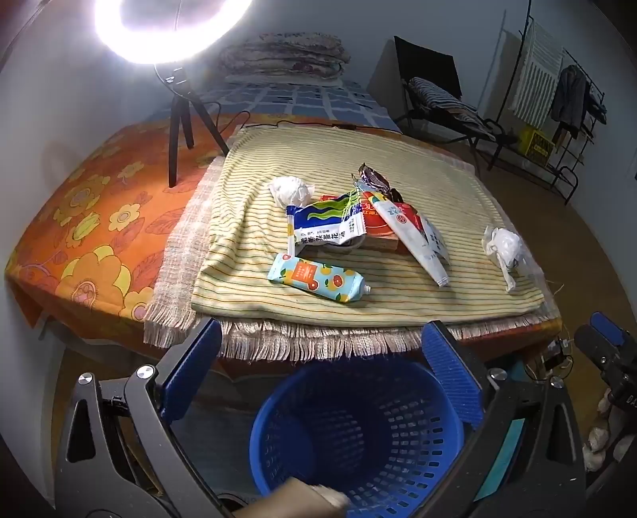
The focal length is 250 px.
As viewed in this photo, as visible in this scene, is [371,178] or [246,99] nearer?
[371,178]

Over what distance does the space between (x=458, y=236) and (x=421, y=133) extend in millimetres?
1761

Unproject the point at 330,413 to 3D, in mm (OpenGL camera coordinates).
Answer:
(22, -323, -417)

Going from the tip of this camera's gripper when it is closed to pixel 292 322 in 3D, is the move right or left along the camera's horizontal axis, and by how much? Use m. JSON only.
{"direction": "left", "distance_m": 0.025}

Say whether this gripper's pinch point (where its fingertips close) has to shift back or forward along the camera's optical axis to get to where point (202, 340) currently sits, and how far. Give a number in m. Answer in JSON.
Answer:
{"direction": "back", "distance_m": 0.041}

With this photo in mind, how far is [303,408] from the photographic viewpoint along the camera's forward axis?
1.352ft

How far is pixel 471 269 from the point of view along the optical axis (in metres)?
0.32

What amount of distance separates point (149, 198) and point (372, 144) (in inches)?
18.65

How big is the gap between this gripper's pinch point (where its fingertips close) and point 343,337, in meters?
0.11

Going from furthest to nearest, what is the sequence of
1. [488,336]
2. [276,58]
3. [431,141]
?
[431,141] > [276,58] > [488,336]

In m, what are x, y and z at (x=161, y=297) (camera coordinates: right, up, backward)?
(-0.171, -0.049, -0.223)

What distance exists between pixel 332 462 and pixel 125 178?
0.70 m

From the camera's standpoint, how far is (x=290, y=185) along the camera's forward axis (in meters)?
0.31

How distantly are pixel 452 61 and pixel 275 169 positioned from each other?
1946mm

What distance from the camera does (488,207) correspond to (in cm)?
46.3

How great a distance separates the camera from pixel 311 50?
38.32 inches

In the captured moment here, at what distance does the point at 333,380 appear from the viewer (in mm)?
337

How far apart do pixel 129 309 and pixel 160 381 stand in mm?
219

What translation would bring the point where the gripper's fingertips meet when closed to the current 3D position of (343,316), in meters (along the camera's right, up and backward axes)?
(0.025, -0.030, -0.108)

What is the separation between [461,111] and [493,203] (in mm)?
896

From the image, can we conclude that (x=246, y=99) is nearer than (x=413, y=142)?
No

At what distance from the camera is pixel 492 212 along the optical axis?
0.45m

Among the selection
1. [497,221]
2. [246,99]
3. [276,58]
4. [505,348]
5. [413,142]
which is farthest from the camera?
[276,58]

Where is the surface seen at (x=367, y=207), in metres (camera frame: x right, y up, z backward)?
(0.065, 0.061, -0.324)

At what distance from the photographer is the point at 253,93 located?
2.947 ft

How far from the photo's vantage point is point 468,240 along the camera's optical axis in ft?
1.16

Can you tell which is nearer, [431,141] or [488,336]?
[488,336]
